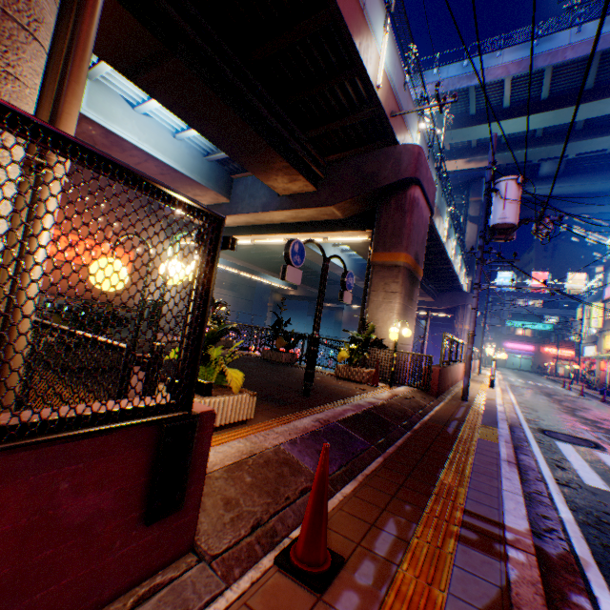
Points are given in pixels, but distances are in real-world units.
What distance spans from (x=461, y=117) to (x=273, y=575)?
37.6m

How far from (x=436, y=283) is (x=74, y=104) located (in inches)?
1510

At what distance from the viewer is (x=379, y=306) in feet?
39.4

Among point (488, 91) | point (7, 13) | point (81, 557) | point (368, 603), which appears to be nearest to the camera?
point (81, 557)

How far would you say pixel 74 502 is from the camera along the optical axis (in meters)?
1.47

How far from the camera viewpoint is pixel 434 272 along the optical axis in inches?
1262

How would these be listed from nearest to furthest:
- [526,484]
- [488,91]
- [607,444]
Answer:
1. [526,484]
2. [607,444]
3. [488,91]

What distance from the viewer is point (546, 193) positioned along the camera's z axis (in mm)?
40812

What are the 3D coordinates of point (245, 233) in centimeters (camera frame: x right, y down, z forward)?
(-343, -409, 1756)

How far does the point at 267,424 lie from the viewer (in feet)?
14.8

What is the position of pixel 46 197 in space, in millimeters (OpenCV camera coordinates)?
(-2375, -984, 2799)

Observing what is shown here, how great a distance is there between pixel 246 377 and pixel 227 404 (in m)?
3.96

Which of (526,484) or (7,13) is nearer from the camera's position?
(7,13)

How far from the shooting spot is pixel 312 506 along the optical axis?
222 centimetres

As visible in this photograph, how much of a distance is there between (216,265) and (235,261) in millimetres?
33473

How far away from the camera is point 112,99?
11312 millimetres

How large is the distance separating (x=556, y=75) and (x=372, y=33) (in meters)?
26.3

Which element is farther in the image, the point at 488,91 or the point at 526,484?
the point at 488,91

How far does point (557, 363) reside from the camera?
60.9 meters

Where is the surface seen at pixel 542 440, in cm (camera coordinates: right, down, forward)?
(600, 343, 770)

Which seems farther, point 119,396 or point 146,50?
point 146,50

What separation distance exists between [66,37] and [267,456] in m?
5.00

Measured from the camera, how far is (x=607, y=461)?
22.1 feet
